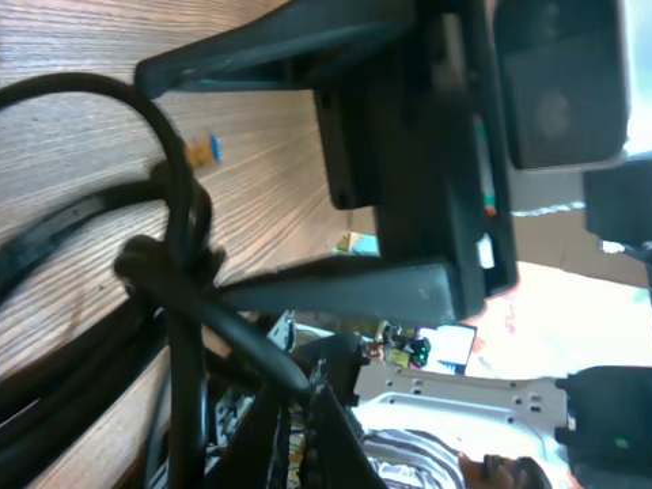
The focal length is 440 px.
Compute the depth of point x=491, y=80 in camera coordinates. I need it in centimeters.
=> 12.3 centimeters
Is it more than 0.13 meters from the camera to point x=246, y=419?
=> no
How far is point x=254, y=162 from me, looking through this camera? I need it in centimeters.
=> 46.7 centimeters
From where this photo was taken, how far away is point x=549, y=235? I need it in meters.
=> 0.852 meters
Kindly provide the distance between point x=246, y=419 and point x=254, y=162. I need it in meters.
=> 0.416 meters
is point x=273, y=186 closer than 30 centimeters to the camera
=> no
